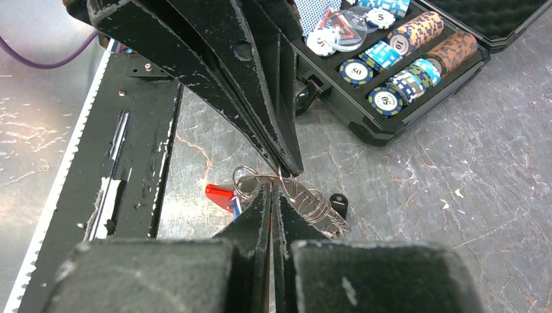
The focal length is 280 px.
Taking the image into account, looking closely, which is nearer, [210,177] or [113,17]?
[113,17]

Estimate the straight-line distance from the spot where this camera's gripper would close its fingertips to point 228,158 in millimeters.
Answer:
211

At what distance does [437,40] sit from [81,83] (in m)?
0.50

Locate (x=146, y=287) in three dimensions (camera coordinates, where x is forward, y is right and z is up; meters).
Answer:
(0.030, -0.014, -0.014)

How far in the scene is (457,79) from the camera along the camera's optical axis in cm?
34.5

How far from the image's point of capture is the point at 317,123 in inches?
14.74

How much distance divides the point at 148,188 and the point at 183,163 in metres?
0.05

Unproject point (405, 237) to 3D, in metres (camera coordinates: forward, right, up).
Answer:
(0.309, 0.144, -0.088)

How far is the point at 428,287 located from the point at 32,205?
16.41 inches

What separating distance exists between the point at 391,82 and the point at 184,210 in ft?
0.93

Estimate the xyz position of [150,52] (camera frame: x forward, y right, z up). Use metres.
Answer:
(0.115, -0.051, 0.043)

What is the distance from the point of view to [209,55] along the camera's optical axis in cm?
12.4

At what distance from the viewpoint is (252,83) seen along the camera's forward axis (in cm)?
12.9

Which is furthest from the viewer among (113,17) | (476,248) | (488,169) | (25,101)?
(25,101)

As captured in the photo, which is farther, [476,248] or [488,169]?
[488,169]

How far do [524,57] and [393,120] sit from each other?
30.1 cm

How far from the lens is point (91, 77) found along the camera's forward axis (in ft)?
1.34

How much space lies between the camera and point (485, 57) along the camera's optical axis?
35.9 centimetres

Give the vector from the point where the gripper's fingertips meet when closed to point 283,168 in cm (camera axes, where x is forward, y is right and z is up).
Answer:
(1.2, 0.7, 1.0)

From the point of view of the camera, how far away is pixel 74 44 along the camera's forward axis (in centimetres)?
43.8

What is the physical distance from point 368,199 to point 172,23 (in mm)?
284

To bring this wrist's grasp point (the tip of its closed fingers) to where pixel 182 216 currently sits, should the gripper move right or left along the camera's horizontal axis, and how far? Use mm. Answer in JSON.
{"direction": "left", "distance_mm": 103}

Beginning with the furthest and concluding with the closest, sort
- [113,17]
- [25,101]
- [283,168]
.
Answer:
[25,101], [283,168], [113,17]

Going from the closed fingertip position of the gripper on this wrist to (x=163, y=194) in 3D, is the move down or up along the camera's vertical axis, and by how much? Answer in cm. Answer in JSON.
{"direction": "down", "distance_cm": 2.7}

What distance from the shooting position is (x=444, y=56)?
33.5cm

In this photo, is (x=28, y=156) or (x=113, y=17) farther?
(x=28, y=156)

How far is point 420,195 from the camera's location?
0.33 m
